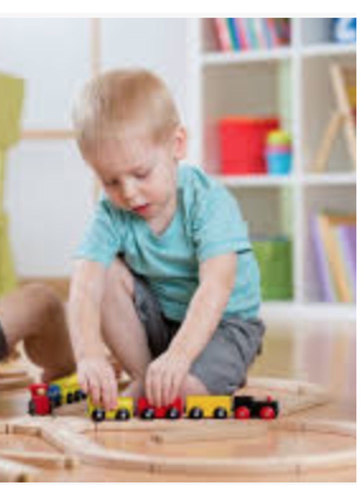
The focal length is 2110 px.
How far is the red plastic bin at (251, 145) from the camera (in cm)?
472.8
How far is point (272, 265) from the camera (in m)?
4.66
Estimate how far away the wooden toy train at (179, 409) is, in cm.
276.1
